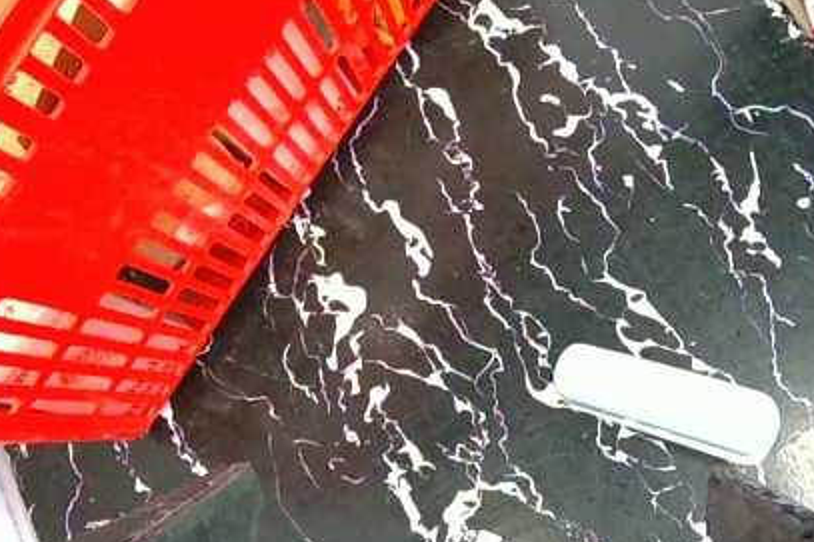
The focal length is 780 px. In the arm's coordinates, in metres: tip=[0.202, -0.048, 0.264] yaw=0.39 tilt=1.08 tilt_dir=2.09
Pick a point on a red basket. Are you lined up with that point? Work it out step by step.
Red basket: pixel (33, 297)
Where the gripper would land if lowered straight down: (598, 518)
Error right in the picture ≈ -0.216 m
Error up in the picture ≈ 0.083 m
Picture right, in the arm's axes = (cos(yaw), sin(yaw)) = (cos(0.39), sin(0.39)) = (0.925, 0.380)
Picture up, in the arm's axes = (-sin(yaw), cos(yaw)) = (-0.380, 0.925)
Move = error right · picture right + error up · picture up = -0.216 · (0.925, 0.380) + 0.083 · (-0.380, 0.925) = (-0.231, -0.005) m
Goal = tip + move = (0.202, -0.048) + (-0.231, -0.005) = (-0.029, -0.053) m
Distance to move = √((-0.231)² + (-0.005)²) = 0.231 m
Lined up (within 0.02 m)? 0.231 ≥ 0.02, so no
